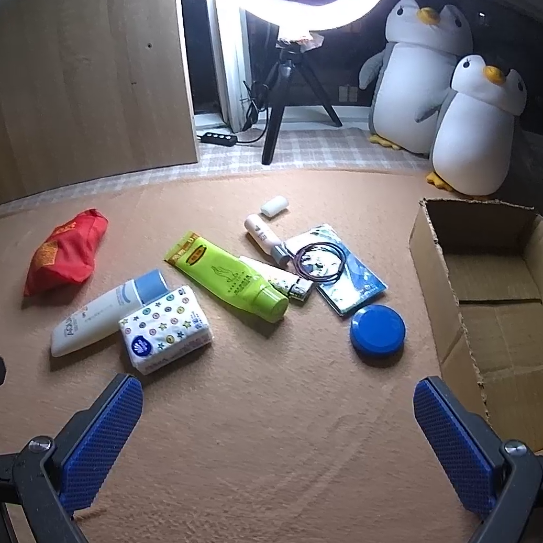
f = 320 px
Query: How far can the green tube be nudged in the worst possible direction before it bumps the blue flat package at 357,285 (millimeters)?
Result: 42
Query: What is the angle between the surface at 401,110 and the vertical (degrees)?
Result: 3
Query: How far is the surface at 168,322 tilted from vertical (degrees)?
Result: 88
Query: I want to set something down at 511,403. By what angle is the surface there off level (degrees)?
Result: 1
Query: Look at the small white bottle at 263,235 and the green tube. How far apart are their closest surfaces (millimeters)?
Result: 32
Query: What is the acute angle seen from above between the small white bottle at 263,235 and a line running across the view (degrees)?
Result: 57
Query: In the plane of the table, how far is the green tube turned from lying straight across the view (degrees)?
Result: 40
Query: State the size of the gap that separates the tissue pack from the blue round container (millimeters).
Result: 122
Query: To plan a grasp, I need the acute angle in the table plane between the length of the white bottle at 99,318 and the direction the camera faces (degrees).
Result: 64
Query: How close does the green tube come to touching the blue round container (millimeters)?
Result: 59
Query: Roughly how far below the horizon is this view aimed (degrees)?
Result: 50
